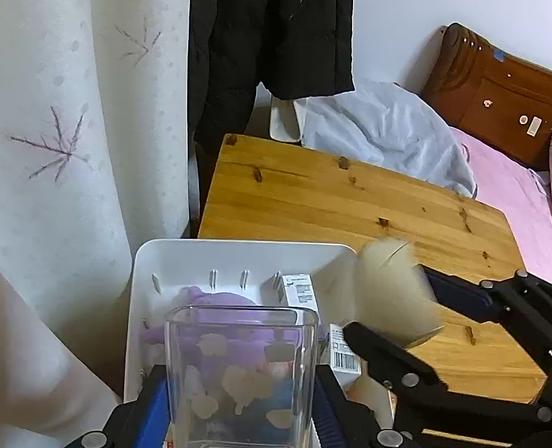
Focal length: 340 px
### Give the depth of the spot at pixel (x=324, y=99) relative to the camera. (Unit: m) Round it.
0.85m

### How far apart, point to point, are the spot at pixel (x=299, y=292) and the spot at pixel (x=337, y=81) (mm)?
480mm

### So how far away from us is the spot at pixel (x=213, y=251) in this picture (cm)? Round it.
34cm

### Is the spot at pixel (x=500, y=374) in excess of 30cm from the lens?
Yes

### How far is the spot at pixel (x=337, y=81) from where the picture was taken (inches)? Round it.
26in

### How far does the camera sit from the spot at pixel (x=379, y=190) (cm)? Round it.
61cm

